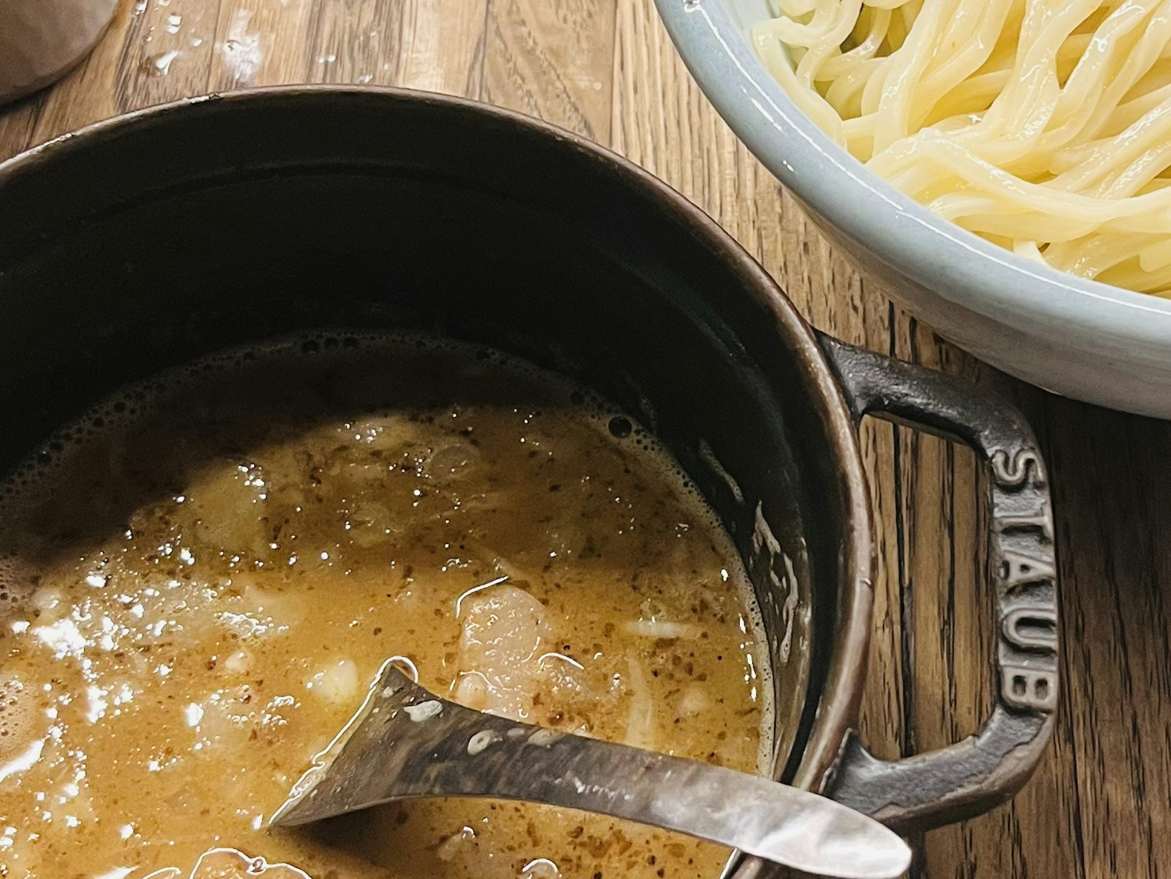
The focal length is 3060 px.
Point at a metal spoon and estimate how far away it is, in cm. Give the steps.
Position in the image: (575, 777)
Opposite edges: (334, 740), (904, 843)
Size in the image = √((904 - 334)² + (843 - 740)²) = 579 px
True size ≈ 7.1 cm
Distance from the camera = focal length × true size / size in the image = 3060 × 7.1 / 579 = 37.5 cm
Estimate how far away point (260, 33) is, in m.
0.518
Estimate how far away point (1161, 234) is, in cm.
44.5
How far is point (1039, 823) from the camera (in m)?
0.438
